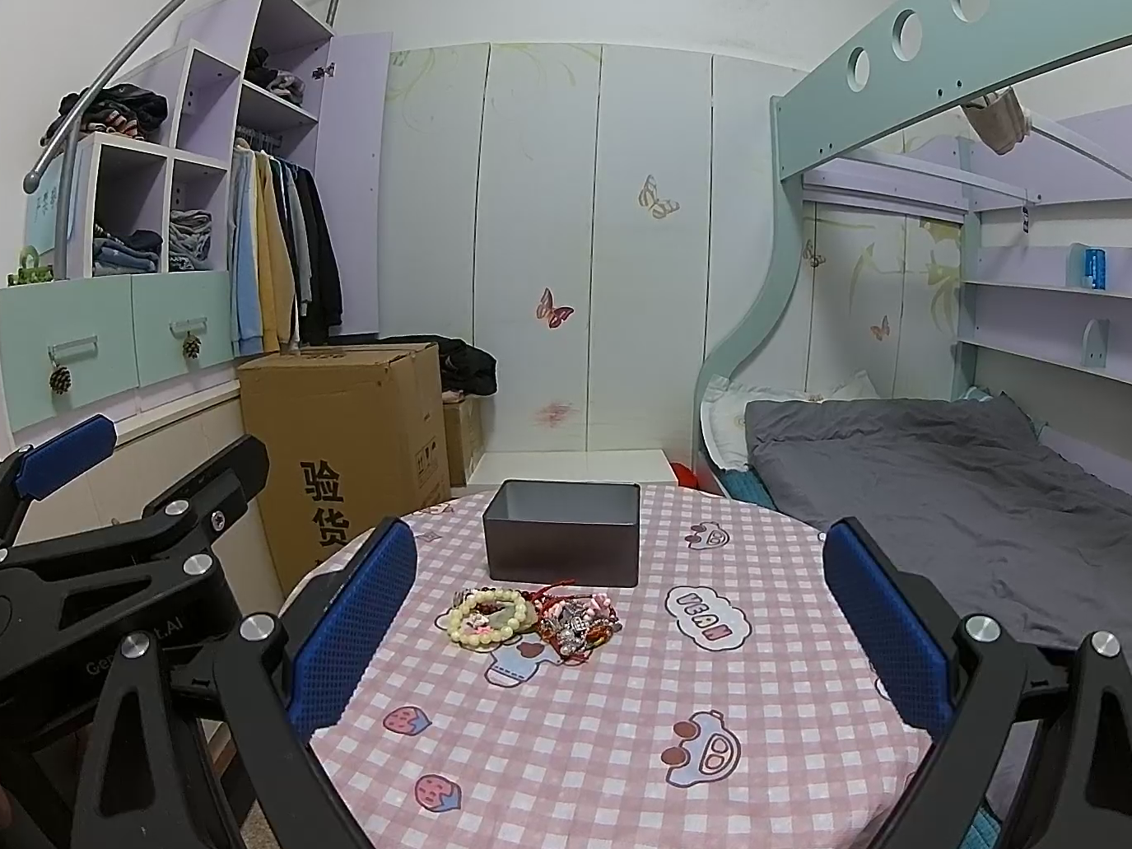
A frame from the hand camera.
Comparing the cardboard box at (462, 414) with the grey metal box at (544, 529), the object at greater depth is the cardboard box.
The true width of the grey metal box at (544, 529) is 13.9 centimetres.
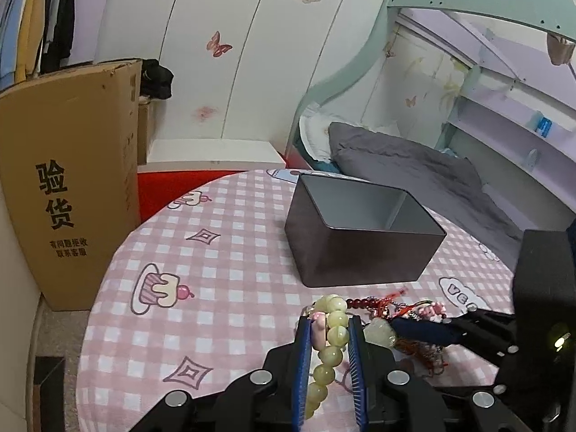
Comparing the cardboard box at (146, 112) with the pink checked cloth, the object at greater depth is the cardboard box.
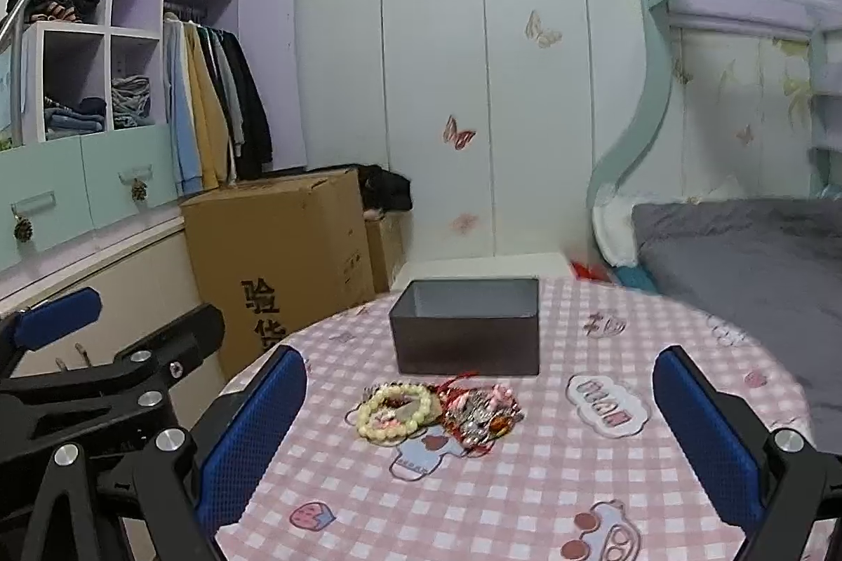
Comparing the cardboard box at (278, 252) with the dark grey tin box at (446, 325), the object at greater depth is the cardboard box.
